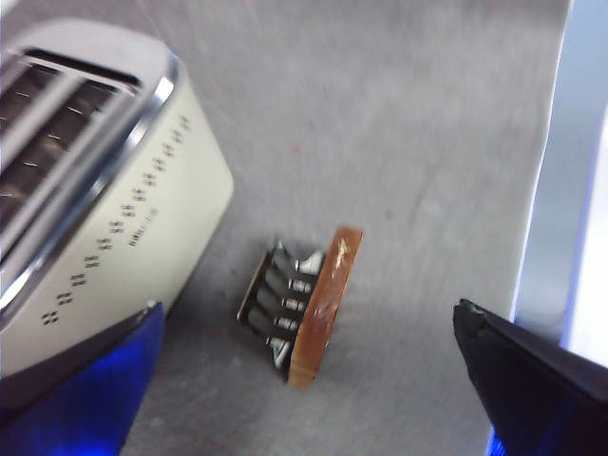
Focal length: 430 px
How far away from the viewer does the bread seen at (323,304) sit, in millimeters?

approx. 268 millimeters

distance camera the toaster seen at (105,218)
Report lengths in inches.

approx. 11.0 inches

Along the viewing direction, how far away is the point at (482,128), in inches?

approx. 18.8 inches

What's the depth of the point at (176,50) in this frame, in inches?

approx. 23.0 inches

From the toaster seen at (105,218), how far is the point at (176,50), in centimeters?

approx. 38.6 centimeters

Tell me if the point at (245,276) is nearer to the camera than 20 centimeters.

nope

